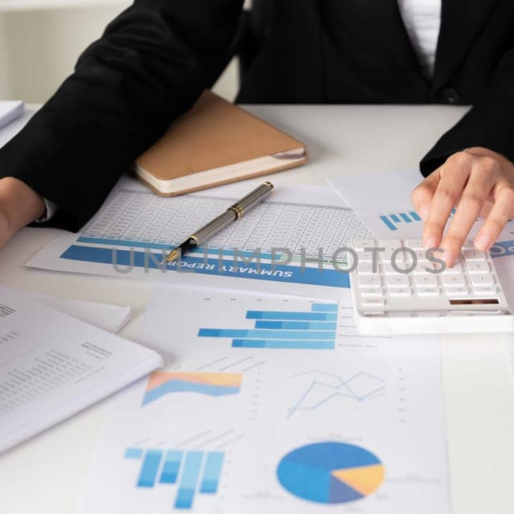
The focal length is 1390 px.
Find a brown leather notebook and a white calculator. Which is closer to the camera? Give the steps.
Brown leather notebook: pixel (216, 148), depth ~ 122.0 cm
White calculator: pixel (425, 291), depth ~ 98.3 cm
Depths: 98.3 < 122.0
Closer: white calculator
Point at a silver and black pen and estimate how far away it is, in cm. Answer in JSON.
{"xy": [221, 220], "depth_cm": 110.9}
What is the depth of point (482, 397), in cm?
90.7
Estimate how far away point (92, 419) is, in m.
0.89
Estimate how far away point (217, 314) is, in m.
0.99
